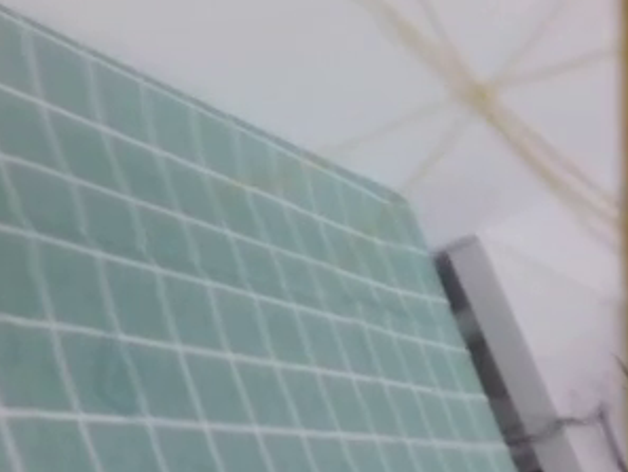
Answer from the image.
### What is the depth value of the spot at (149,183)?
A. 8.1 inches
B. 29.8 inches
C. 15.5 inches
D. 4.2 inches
B

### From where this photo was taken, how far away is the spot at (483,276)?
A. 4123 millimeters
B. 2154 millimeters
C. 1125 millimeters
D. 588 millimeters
C

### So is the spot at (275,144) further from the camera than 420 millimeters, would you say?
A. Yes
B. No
A

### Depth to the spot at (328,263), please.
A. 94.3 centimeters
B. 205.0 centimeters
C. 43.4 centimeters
A

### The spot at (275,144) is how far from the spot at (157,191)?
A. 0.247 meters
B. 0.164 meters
B

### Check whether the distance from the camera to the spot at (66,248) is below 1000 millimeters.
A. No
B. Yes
B

